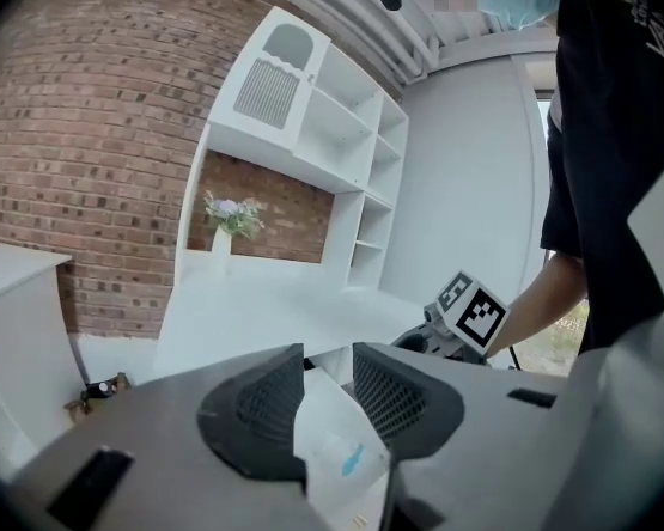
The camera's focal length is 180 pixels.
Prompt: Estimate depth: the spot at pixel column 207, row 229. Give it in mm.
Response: 713

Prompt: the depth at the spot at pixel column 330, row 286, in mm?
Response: 918

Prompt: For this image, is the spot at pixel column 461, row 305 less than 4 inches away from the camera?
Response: no

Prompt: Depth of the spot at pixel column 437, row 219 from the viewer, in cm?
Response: 111.7

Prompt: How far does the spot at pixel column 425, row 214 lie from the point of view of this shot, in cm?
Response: 118.6

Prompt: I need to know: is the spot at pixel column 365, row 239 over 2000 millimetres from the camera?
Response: no

